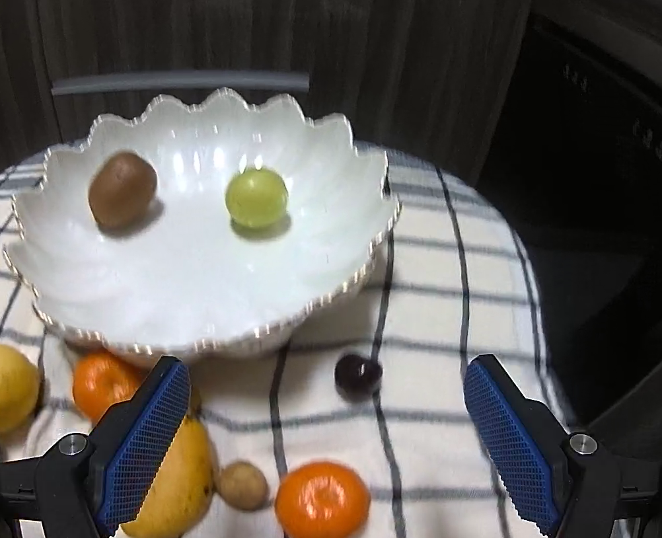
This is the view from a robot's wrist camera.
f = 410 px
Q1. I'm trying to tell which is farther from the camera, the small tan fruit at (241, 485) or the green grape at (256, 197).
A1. green grape

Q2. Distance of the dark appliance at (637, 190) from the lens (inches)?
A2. 15.7

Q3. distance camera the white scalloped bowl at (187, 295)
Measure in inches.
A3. 10.9

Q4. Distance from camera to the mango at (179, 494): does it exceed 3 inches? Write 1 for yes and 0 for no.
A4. 1

